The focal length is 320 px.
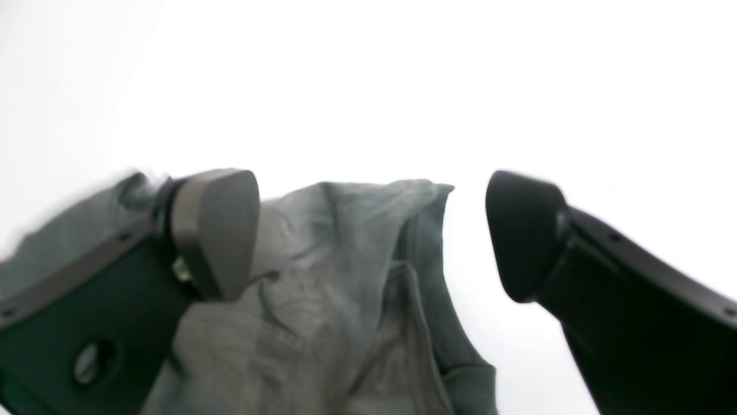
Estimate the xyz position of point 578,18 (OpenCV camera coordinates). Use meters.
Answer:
(0.168, -0.151, 0.250)

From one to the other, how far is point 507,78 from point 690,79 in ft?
0.408

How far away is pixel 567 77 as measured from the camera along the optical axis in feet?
0.792

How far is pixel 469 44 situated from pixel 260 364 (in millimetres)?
291

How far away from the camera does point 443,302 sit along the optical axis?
20.9cm

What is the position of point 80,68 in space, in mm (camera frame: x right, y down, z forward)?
(-325, -157, 350)

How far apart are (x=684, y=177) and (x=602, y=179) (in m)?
0.050

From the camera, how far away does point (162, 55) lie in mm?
328

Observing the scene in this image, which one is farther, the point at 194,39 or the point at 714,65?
the point at 194,39

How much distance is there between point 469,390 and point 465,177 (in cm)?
14.3

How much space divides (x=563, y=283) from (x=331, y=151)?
224mm

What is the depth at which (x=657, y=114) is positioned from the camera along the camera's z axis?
0.731 feet

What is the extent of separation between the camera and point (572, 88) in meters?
0.239

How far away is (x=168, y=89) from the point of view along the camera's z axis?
317 mm

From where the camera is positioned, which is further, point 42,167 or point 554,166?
point 42,167

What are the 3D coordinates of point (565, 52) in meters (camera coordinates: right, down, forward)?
(0.154, -0.122, 0.246)

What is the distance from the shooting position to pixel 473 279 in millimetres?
224

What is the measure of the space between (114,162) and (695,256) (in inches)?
19.15

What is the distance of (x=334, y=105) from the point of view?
27.7 centimetres

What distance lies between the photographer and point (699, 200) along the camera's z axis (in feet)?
0.677
